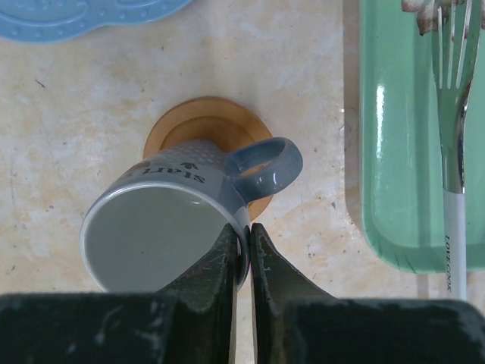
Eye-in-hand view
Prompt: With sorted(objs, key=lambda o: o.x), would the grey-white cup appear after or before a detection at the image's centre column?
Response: before

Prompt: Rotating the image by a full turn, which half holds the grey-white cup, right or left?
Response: left

